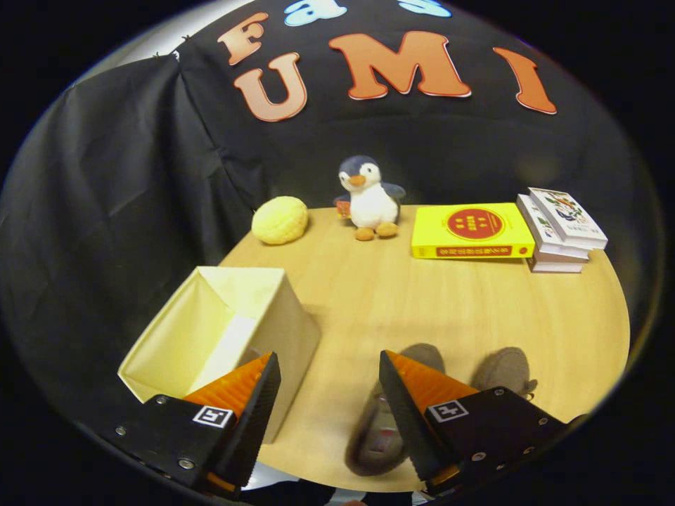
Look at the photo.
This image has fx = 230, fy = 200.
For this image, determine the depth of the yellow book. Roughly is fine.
40 centimeters
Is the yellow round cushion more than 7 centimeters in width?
Yes
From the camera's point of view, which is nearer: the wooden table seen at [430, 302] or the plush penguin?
The wooden table
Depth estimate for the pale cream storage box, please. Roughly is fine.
36 centimeters
